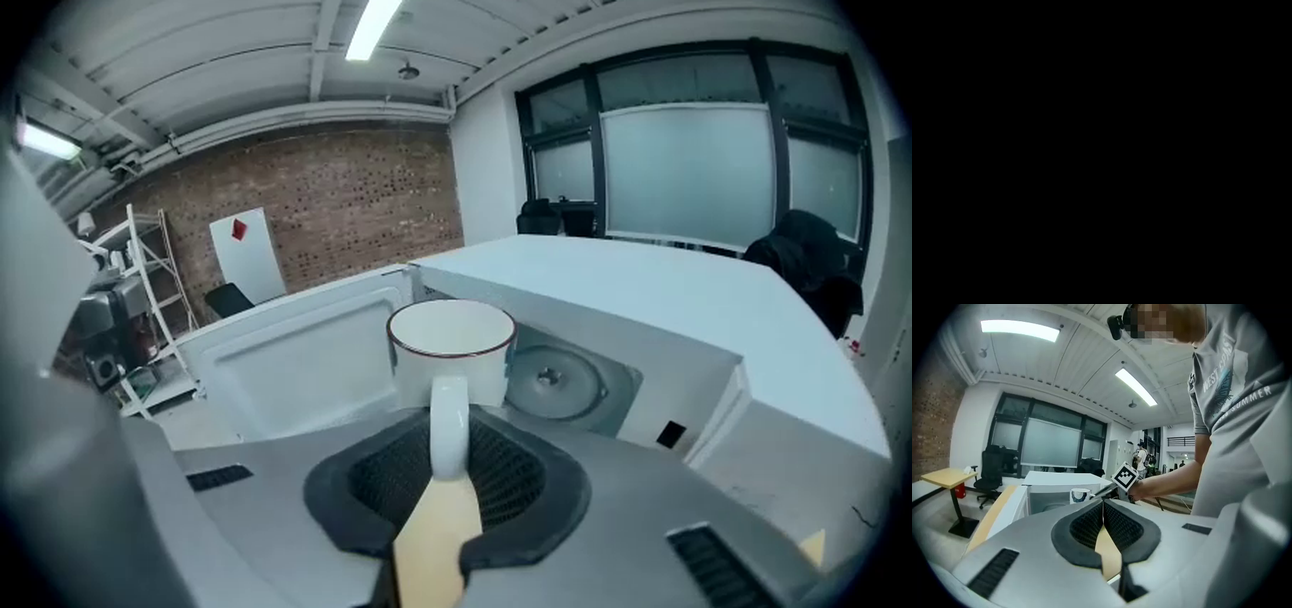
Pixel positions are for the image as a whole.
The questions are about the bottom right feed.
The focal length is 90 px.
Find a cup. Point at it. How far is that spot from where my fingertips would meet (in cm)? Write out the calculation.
Where the fingertips would meet: pixel (1109, 498), depth ≈ 11.0 cm
Cup: pixel (1079, 496), depth ≈ 28.1 cm
Ahead = object depth - fingertip depth = 28.1 - 11.0 = 17.1 cm
Right of the fingertips ≈ -8.5 cm
Down from the fingertips ≈ 7.6 cm
Straight-line distance = sqrt(ahead^2 + right^2 + down^2) = sqrt(17.1^2 + (-8.5)^2 + 7.6^2) = 20.6 cm
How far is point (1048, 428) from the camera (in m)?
2.395
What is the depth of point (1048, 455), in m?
2.442
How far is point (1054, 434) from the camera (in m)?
2.502
